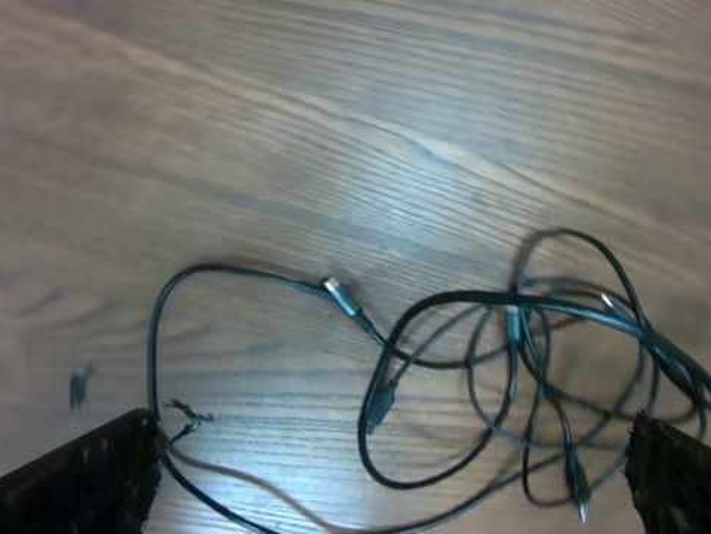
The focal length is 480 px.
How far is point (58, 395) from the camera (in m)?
0.312
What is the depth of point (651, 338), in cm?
37.4
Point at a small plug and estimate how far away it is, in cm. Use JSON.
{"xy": [381, 402], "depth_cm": 34.7}
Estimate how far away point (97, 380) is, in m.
0.315
